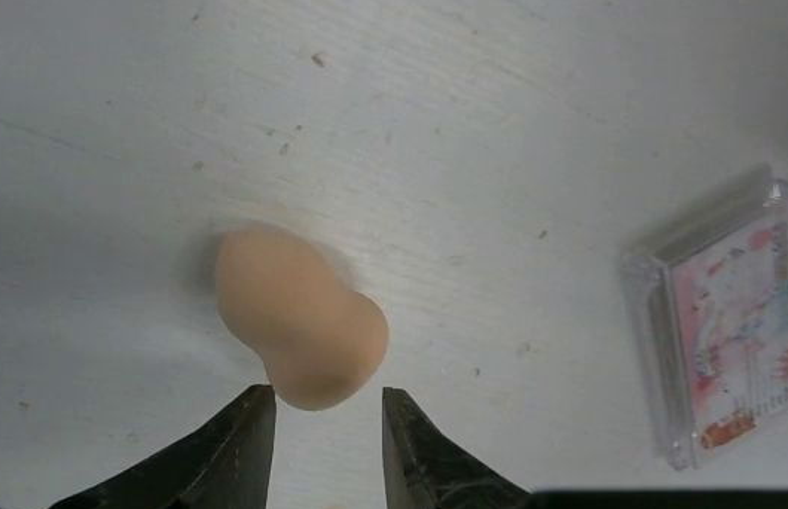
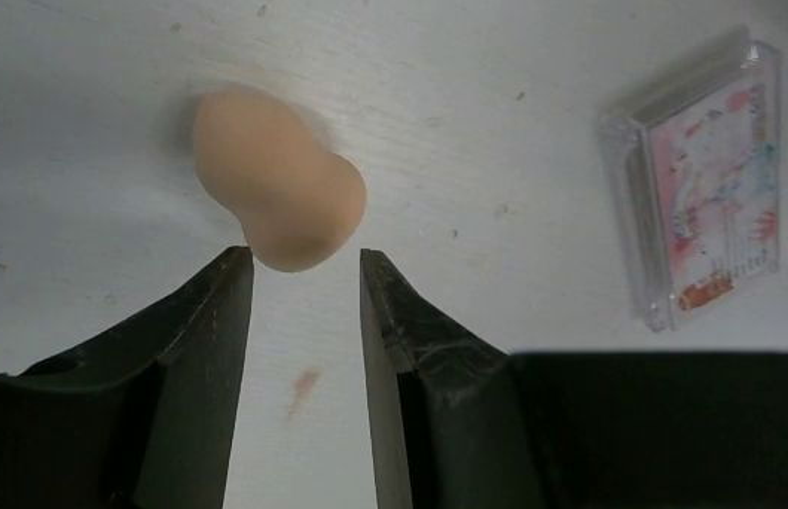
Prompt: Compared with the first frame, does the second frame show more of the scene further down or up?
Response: down

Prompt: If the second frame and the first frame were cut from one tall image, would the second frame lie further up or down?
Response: down

